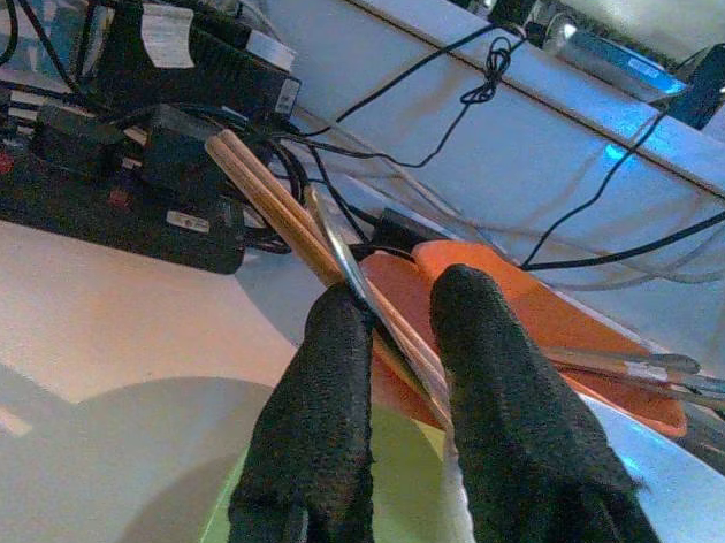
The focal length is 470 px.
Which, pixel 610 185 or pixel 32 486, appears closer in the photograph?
pixel 32 486

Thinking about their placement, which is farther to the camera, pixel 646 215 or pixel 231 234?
pixel 646 215

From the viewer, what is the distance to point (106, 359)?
18.8 cm

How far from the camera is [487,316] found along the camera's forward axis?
8.1 centimetres

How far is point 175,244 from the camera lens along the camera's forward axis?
0.274 metres

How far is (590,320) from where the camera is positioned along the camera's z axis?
371mm

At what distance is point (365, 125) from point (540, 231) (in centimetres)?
22.7

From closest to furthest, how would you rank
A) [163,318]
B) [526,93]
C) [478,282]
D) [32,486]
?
[478,282] < [32,486] < [163,318] < [526,93]

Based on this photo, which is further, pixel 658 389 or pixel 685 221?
pixel 685 221

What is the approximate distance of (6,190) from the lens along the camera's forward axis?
0.235m

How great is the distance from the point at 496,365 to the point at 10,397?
0.165 m

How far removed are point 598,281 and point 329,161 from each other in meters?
0.327

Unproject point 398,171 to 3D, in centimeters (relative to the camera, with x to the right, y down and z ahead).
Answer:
(4.0, -10.9, 51.0)

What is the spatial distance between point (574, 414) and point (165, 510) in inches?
5.28

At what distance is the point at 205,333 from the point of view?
0.234 metres

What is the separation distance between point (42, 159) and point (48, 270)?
7.0 centimetres

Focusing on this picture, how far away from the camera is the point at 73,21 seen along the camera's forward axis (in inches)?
18.05

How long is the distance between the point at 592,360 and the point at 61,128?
34.7 centimetres

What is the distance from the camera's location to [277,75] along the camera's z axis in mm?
445

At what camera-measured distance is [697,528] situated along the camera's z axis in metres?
0.179

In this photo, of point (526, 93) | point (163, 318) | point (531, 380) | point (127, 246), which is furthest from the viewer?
point (526, 93)

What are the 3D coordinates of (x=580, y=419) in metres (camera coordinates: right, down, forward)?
(0.029, 0.020, 0.061)

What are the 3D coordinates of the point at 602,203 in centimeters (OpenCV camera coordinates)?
(25.0, -7.1, 47.8)
